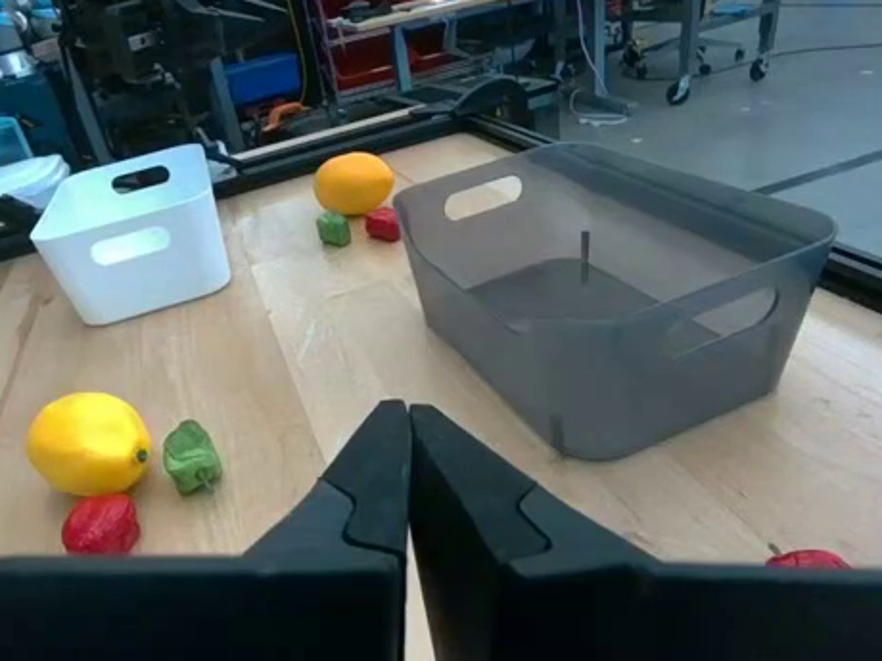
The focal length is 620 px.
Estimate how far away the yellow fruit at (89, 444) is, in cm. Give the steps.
Actual size: about 6.0 cm
Opposite edges: (27, 444), (150, 444)
Size in pixels = 150 - 27 = 123 px
Depth = focal length * actual size / size in pixels = 620 * 6.0 / 123 = 30.2 cm
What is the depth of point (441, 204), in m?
0.40
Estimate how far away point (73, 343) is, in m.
0.48
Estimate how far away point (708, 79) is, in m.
4.02
